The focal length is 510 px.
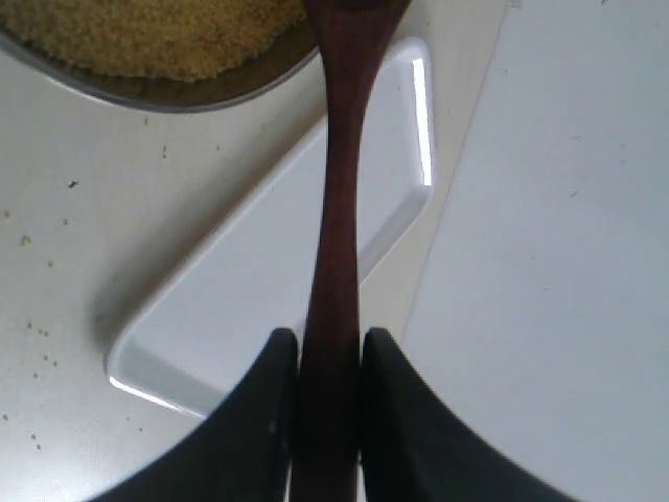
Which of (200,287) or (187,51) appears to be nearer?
(187,51)

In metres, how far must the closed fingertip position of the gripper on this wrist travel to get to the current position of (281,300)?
0.255

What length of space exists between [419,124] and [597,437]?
379 millimetres

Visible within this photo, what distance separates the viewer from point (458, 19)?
360 millimetres

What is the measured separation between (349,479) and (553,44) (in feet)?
1.295

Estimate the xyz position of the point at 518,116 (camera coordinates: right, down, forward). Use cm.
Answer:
(16.0, -9.6, 44.4)

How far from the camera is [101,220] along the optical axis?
217 millimetres

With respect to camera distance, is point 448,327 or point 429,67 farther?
point 448,327

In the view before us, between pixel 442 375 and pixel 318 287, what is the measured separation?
1.992 ft

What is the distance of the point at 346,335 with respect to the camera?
101 millimetres

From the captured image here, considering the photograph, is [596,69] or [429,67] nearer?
[429,67]

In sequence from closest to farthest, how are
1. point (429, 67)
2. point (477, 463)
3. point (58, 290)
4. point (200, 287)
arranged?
point (477, 463)
point (58, 290)
point (200, 287)
point (429, 67)

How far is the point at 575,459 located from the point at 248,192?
0.496 metres

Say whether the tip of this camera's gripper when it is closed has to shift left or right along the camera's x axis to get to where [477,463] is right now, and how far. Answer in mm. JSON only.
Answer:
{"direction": "right", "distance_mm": 20}

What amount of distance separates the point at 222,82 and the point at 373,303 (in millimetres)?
400

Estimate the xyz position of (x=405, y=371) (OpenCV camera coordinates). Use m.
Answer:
(0.013, 0.026, 0.096)

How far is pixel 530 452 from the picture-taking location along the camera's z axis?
23.86 inches

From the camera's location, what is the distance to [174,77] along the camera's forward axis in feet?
0.470

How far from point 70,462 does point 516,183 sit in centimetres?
40.1

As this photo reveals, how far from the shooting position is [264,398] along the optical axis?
85mm

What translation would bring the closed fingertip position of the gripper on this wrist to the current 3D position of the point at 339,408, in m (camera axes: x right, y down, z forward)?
(0.002, 0.002, -0.023)

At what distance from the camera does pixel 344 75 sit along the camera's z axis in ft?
0.375

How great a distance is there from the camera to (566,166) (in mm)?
432

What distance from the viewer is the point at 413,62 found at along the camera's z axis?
0.328 metres

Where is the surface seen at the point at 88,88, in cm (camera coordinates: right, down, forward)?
(-5.4, -3.1, 11.4)

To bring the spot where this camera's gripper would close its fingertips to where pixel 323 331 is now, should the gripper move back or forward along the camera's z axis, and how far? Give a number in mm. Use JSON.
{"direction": "back", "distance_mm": 19}

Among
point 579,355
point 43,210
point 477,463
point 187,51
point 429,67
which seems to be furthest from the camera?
point 579,355
